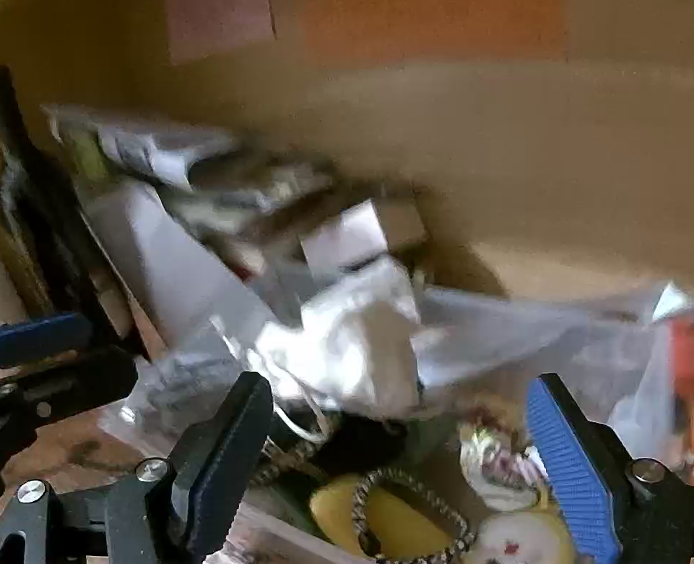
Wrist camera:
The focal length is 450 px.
Operator: how much deeper in the frame is the spot at pixel (691, 198) than the spot at pixel (212, 539)
(Unit: centimeters) Roughly is fine.
Robot: 16
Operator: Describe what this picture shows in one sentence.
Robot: Black gripper fingers with blue pads reach toward a translucent plastic bin holding a crumpled white item, a beaded loop and other small objects, with more clutter behind it against a brown surface.
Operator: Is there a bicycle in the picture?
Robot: No, there is no bicycle in the picture.
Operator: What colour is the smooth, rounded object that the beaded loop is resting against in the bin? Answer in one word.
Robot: Yellow
Operator: What's the z-distance of the white pouch @ (367, 349) from the camera? (Unit: centimeters) Roughly is fine.
Robot: 17
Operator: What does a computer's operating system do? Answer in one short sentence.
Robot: It manages the computer's hardware and lets other programs run.
